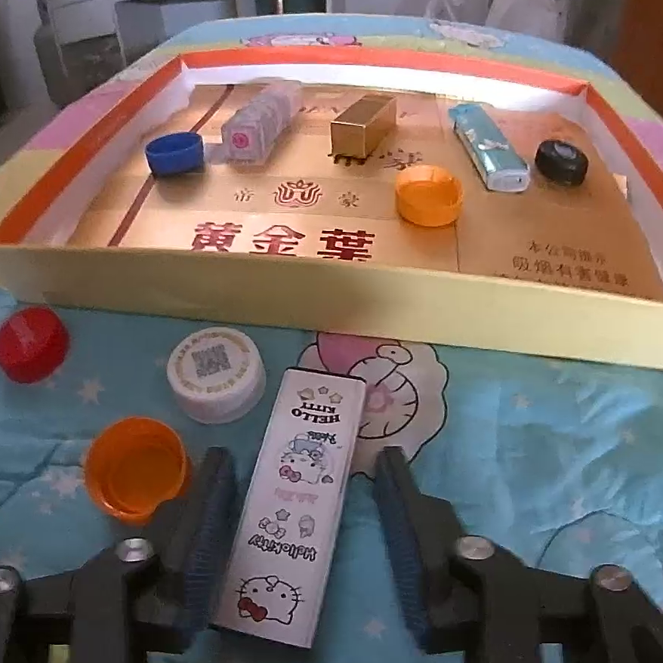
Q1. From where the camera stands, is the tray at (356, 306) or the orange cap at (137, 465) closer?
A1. The orange cap.

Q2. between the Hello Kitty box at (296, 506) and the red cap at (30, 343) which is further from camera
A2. The red cap.

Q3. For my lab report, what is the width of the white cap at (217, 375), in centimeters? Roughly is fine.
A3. 3 centimeters.

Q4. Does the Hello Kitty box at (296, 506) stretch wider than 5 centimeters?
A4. Nope.

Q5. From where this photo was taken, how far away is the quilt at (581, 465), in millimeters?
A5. 120 millimeters.

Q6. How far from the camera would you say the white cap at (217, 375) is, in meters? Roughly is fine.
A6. 0.14 meters.

